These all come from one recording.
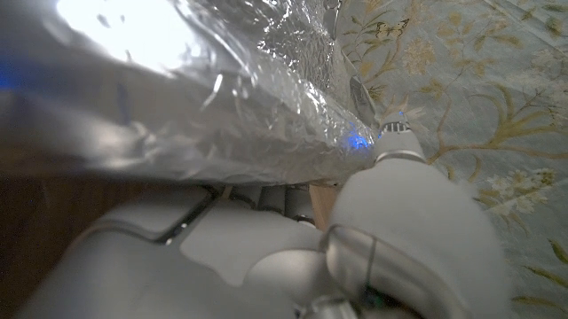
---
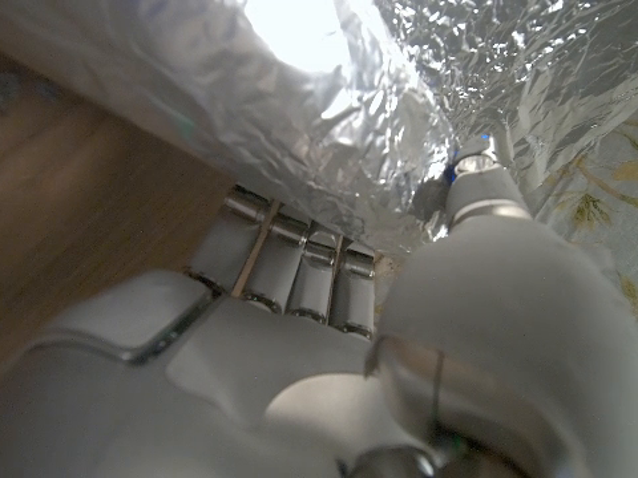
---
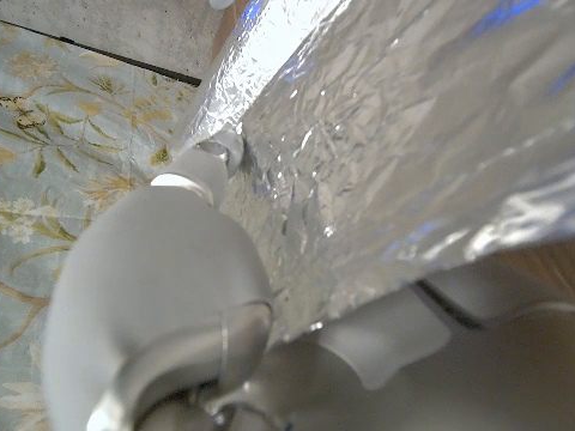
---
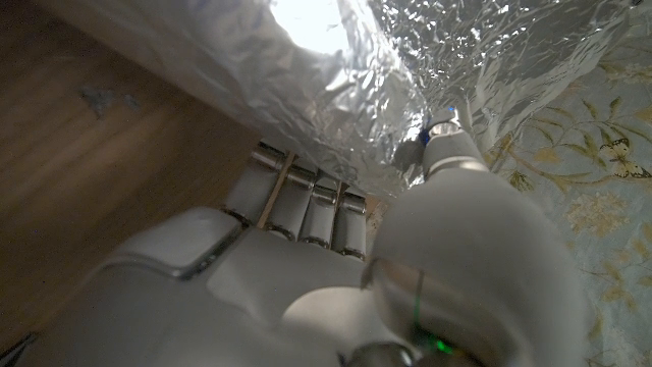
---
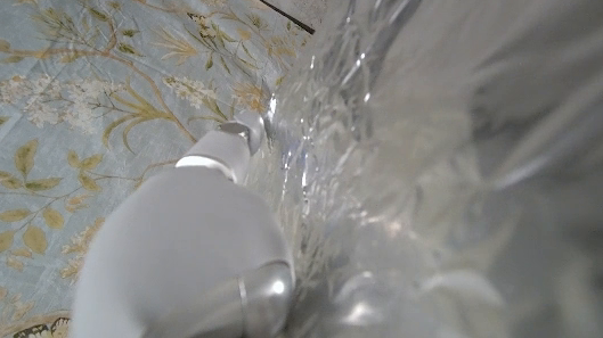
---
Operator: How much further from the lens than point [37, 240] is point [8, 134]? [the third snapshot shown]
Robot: 6.6 centimeters
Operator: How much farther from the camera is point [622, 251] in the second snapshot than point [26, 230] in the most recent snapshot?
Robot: 6.2 centimeters
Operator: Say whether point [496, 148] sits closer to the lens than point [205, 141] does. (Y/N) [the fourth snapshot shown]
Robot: N
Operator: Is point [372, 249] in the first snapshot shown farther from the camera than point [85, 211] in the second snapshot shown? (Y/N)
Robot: N
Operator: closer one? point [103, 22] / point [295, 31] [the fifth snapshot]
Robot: point [103, 22]
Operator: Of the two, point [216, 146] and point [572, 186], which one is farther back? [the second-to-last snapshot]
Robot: point [572, 186]
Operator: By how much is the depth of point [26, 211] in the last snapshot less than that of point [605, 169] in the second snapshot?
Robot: 10.4 centimeters
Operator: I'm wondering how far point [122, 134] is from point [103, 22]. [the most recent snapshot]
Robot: 25.3 centimeters
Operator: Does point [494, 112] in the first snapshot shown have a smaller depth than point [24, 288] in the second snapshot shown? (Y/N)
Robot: N
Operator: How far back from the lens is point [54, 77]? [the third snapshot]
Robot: 55.0 centimeters
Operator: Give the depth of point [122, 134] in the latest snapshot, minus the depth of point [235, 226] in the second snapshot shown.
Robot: 35.2 centimeters
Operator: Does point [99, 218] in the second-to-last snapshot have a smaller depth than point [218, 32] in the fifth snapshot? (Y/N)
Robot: Y
